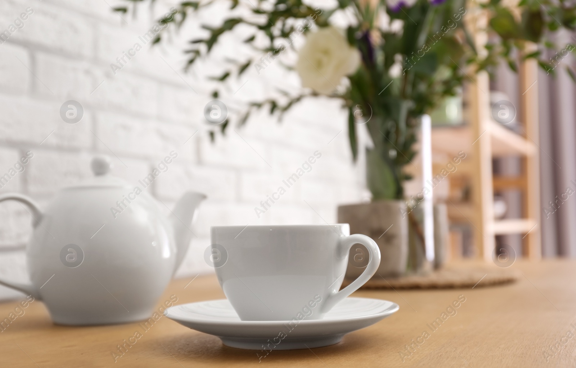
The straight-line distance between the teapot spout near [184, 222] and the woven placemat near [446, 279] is 31.5 cm.
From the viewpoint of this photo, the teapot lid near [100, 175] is 72.9 cm away.
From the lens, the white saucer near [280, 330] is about 56.2 cm away.
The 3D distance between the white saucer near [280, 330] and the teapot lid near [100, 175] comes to 24.8 cm.
